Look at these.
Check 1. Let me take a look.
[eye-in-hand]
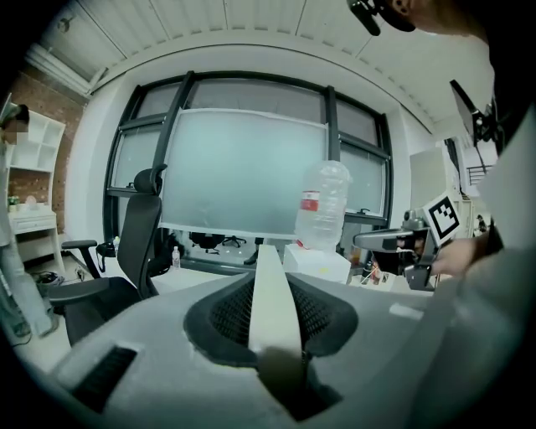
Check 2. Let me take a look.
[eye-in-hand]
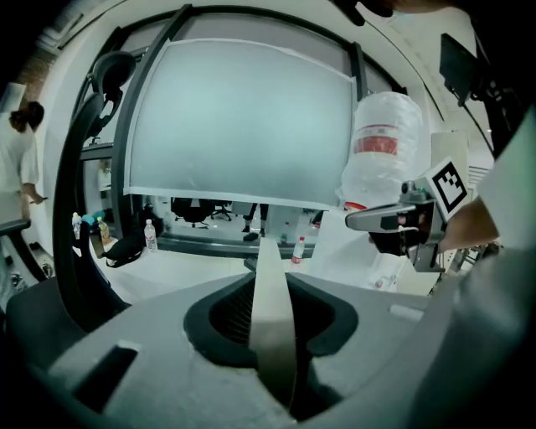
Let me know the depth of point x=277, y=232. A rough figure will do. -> 1107 mm or so.
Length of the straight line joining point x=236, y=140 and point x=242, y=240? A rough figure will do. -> I'd say 738 mm.
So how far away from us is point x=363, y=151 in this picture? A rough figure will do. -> The depth is 352 mm.
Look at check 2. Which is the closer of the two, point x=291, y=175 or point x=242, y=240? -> Point x=291, y=175, it seems.
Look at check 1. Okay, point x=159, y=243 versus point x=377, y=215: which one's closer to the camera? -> That's point x=159, y=243.
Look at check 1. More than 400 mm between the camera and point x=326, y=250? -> Yes
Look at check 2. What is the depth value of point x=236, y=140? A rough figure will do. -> Looks like 703 mm.
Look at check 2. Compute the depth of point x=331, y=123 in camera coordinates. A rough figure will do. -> Estimated at 769 mm.
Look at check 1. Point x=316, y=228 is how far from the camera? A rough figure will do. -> 606 mm.
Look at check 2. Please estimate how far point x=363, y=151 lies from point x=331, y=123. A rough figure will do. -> That's roughly 632 mm.
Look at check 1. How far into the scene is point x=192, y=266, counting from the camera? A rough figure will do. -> 1083 mm, roughly.
